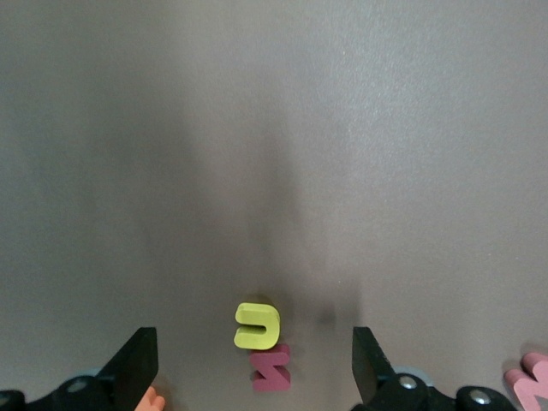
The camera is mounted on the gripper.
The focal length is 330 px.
Vertical gripper aim correction toward the dark-red letter (wrist cam): down
forward reach from the gripper tips to the dark-red letter: 0.7 in
gripper lateral delta to the dark-red letter: 0.3 in to the right
